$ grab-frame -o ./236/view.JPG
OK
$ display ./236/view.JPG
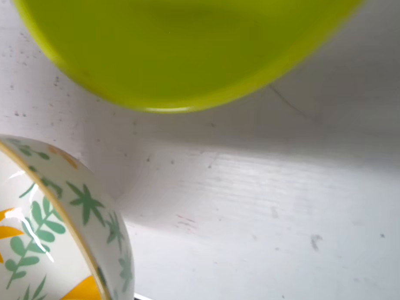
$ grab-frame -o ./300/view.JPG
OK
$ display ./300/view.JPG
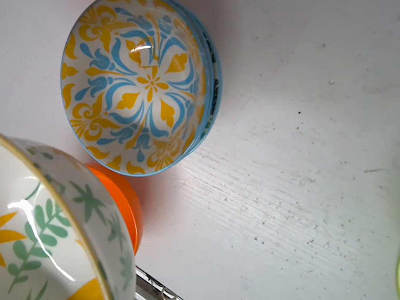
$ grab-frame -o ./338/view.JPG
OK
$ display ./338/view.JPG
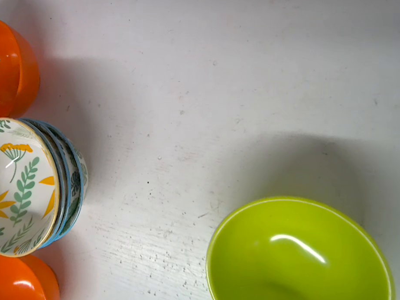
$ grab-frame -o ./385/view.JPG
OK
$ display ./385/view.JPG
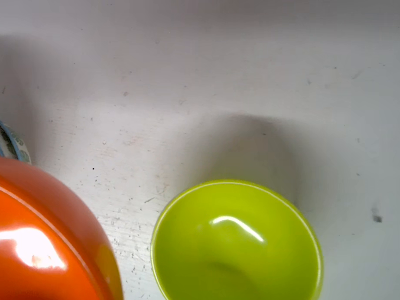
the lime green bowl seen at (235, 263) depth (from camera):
259mm
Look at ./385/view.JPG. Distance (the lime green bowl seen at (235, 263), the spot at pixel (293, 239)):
56mm
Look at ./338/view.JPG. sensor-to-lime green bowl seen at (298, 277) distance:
266mm
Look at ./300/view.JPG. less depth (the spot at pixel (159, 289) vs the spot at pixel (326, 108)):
the spot at pixel (326, 108)
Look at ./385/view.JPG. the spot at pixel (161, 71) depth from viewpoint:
254mm
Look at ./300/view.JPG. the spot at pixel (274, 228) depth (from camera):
282mm
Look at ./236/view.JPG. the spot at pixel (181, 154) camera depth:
155mm
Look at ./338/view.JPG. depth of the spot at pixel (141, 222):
302mm
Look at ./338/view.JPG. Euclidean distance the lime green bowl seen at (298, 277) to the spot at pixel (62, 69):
298mm
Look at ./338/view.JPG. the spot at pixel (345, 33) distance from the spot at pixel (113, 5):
203mm
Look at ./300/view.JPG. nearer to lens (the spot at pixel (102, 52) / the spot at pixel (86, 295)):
the spot at pixel (86, 295)
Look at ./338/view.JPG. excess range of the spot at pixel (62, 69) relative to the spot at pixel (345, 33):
47mm
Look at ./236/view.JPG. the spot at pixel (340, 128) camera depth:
140mm
